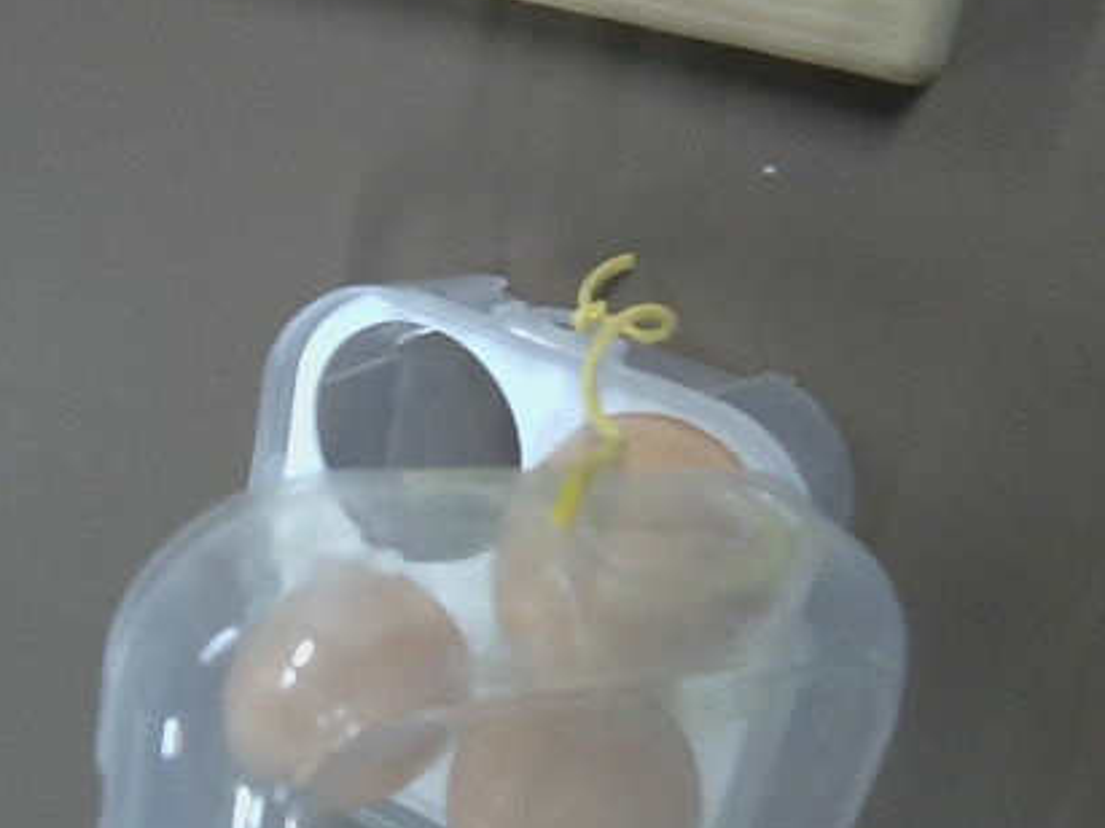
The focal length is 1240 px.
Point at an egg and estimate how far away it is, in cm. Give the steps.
Position in the image: (574, 805)
Opposite edges: (450, 824), (700, 810)
Span in pixels = √((700 - 450)² + (824 - 810)²) = 250 px
Real span ≈ 4.1 cm
Distance = focal length · real span / span in pixels = 1240 · 4.1 / 250 = 20.3 cm
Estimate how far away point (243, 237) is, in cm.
26.3
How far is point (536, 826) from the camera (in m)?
0.20
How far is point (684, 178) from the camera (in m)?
0.21
